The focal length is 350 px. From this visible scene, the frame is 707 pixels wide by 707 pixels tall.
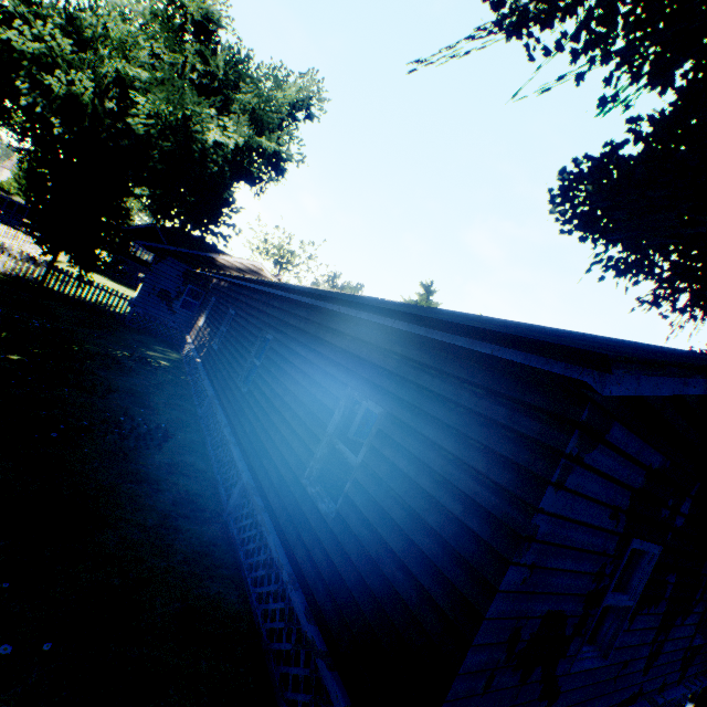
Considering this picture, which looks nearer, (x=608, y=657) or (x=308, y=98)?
(x=608, y=657)

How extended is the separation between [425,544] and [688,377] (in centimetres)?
246

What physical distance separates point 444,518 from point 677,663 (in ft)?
22.8

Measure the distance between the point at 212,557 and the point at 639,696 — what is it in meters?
7.05

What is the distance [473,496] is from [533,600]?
966 mm

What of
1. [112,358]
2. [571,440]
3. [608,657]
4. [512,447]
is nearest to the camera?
[571,440]

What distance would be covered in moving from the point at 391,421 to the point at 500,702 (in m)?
2.71

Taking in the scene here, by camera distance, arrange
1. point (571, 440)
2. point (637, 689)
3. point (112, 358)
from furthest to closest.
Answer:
point (112, 358)
point (637, 689)
point (571, 440)

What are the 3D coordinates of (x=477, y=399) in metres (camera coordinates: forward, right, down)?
(3.50, 1.23, 0.45)

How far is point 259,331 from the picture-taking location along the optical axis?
9852mm

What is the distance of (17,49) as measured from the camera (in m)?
25.5

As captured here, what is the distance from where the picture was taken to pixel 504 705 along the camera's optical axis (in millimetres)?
3223

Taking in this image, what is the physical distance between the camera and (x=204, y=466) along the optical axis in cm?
861

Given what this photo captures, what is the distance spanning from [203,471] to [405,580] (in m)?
6.49

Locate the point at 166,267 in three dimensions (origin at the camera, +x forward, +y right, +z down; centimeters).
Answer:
(2020, -1070, -489)

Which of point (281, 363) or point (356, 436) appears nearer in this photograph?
point (281, 363)

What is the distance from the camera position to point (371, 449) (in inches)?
174

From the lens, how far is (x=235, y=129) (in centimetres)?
3073

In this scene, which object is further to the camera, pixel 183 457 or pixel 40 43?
pixel 40 43

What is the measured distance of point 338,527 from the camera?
434cm

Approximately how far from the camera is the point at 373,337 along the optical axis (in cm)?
534

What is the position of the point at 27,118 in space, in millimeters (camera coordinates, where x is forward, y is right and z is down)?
(30734, -28381, -20410)

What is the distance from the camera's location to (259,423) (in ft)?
24.4
